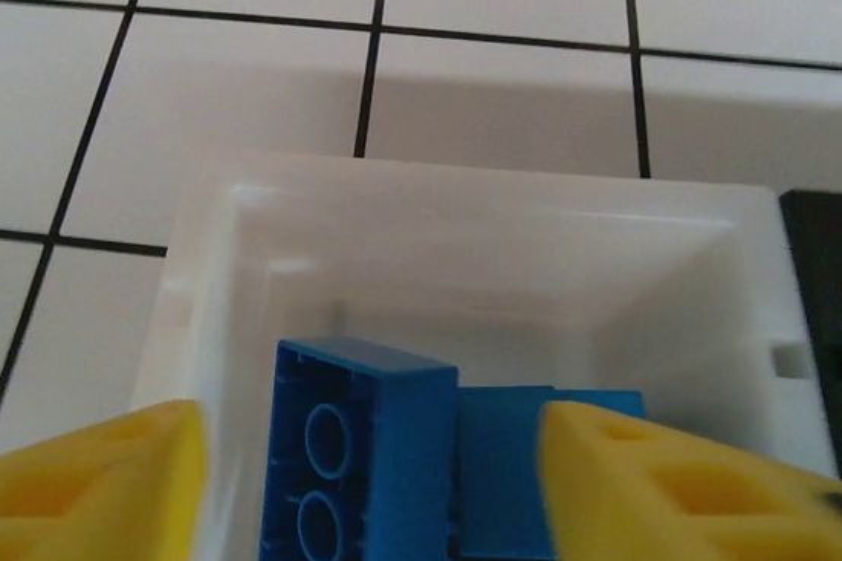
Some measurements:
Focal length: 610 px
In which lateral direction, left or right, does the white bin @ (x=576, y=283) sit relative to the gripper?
right
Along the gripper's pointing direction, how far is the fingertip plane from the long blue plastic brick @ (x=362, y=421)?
0.6 inches
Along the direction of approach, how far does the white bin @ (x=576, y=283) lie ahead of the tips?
2.2 inches
